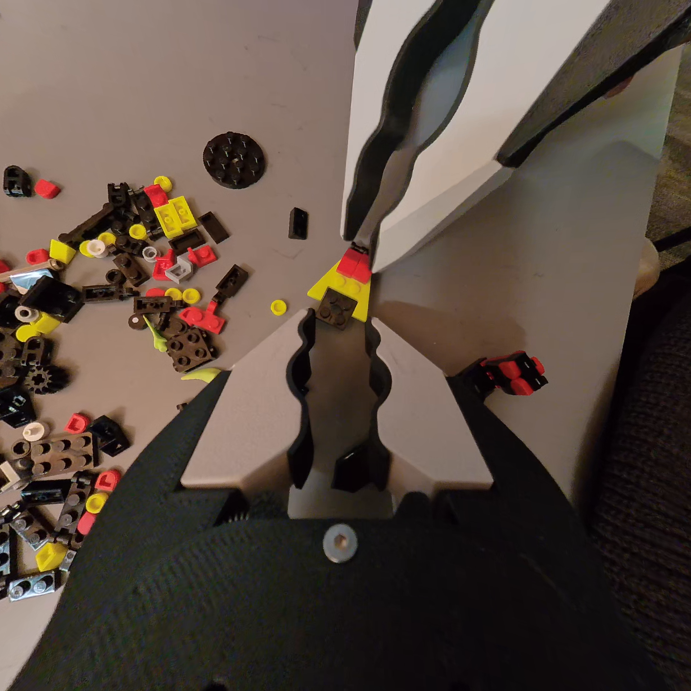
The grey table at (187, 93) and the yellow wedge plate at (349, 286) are 5.7 in apart.
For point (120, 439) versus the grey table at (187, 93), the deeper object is the grey table at (187, 93).
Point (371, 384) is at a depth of 4.5 in.
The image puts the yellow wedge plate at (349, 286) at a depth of 5.6 in.
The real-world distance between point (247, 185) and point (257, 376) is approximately 4.7 in.
